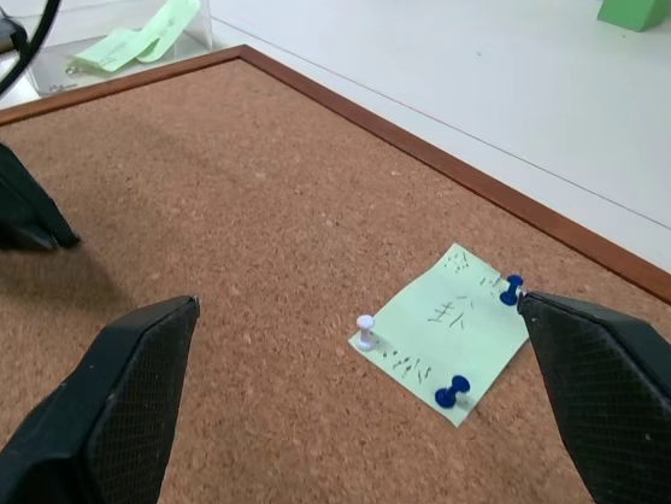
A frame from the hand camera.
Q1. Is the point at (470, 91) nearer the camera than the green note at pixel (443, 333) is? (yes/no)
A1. no

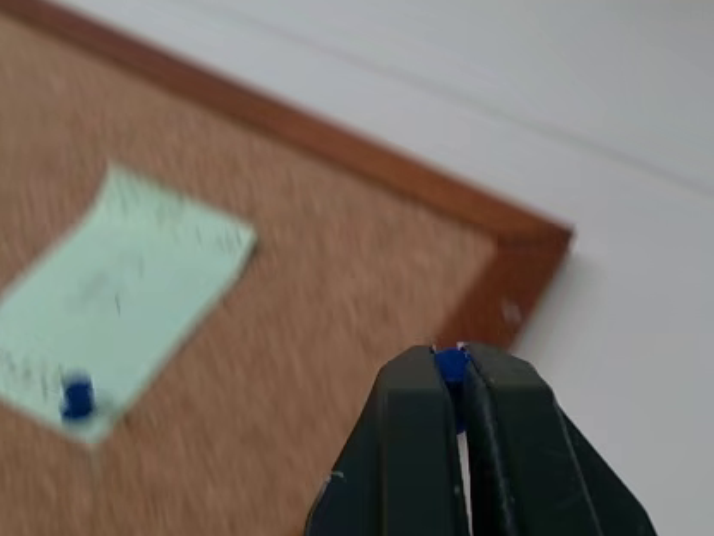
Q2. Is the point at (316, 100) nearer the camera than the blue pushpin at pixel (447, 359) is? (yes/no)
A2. no

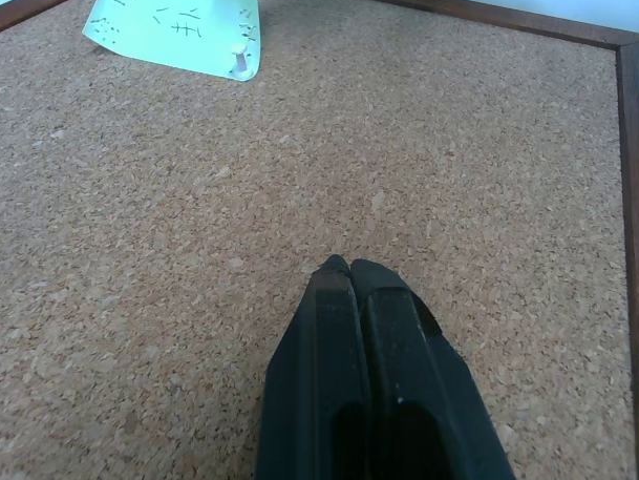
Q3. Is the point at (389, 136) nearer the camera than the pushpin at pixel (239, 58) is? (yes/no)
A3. yes

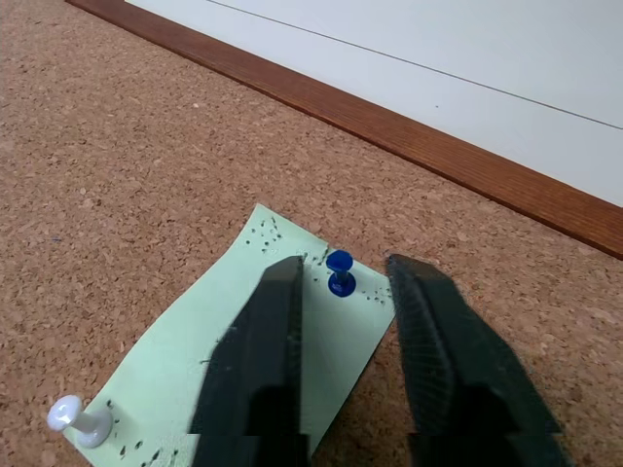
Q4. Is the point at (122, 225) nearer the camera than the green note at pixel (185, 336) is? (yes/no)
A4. no

